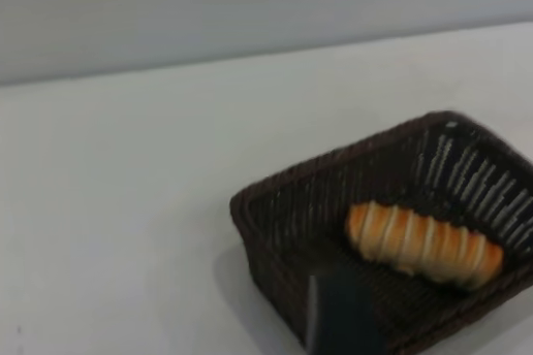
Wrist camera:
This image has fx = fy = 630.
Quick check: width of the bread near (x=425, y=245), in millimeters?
about 60 mm

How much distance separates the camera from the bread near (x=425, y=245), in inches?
about 23.7 in

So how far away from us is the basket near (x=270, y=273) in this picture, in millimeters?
about 544 mm

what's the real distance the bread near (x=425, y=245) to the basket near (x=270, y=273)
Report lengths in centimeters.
about 16.4 cm

